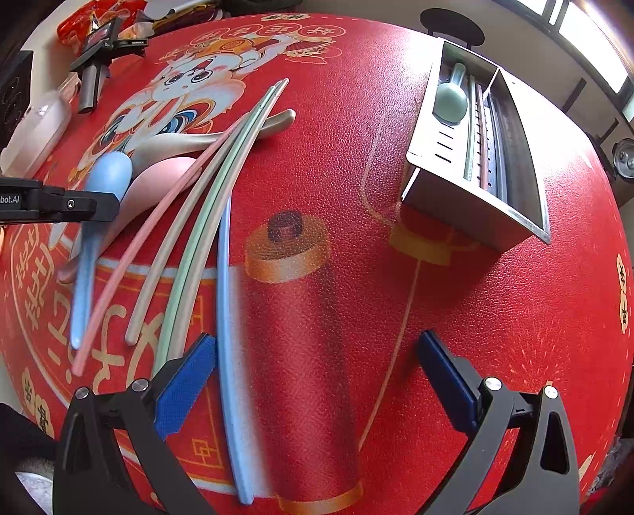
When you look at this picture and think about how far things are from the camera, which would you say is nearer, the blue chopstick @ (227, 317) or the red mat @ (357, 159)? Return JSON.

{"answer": "blue chopstick"}

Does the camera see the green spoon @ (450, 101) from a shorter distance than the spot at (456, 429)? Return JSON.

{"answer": false}

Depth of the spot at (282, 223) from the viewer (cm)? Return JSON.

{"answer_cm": 14}

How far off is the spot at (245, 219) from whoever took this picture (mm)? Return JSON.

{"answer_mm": 137}

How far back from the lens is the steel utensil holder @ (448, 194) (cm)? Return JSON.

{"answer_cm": 11}

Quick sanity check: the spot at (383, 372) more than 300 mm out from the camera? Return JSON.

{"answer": false}

